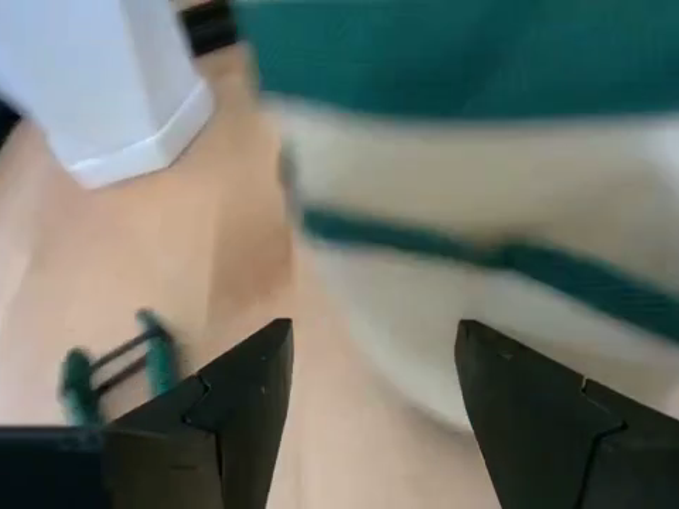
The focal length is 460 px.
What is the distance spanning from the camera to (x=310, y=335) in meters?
0.211

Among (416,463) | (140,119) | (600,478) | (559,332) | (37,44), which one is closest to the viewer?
(600,478)

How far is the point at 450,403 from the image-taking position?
0.151 meters

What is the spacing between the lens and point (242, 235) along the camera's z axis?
26.3cm

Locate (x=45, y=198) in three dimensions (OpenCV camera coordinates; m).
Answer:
(-0.225, -0.043, 0.344)

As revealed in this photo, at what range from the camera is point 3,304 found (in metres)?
0.280

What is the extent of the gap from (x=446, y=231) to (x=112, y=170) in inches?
11.32

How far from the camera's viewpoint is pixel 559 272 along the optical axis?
101 millimetres

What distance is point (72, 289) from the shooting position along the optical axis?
0.273 metres

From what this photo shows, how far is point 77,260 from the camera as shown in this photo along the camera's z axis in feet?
0.945

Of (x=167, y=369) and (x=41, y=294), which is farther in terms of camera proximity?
(x=41, y=294)

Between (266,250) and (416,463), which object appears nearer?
(416,463)

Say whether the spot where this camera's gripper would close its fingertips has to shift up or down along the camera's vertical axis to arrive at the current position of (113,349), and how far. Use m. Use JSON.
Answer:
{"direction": "down", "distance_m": 0.030}

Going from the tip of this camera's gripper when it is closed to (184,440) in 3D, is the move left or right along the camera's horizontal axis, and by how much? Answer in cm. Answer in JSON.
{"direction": "left", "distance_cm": 2.4}

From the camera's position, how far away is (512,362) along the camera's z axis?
0.081 meters

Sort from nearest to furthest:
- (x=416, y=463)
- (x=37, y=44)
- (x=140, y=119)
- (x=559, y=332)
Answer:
(x=559, y=332) → (x=416, y=463) → (x=37, y=44) → (x=140, y=119)

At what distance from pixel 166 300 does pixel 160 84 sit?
147mm

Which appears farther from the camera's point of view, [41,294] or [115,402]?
[41,294]

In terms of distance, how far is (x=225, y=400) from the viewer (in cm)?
6.5

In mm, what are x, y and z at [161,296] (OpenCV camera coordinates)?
(-98, 23, 250)

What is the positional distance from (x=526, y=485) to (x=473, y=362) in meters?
0.026

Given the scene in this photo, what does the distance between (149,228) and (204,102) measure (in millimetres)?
109

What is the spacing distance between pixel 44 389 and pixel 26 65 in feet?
0.593

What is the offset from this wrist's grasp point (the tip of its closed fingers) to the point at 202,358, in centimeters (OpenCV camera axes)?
(-7.4, 3.0, 10.9)

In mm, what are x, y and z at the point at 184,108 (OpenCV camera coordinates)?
(-110, -103, 321)

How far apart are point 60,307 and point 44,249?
0.062 meters

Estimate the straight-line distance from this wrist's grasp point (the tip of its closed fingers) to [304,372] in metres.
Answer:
0.098
